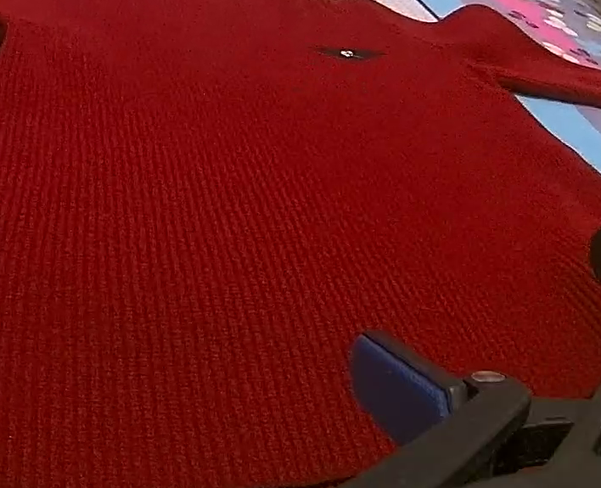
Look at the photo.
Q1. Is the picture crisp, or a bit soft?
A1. It is a bit soft and grainy, though the ribbed texture still shows.

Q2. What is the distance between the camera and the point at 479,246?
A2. About 39.7 centimeters.

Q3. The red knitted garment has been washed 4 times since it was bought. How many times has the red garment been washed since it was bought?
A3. 4 times

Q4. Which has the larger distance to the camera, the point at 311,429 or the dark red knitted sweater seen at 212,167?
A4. Farther: the dark red knitted sweater seen at 212,167

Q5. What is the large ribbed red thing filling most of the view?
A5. It is a red knitted sweater laid out flat.

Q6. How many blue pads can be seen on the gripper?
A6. One

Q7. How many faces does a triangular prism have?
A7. Five faces

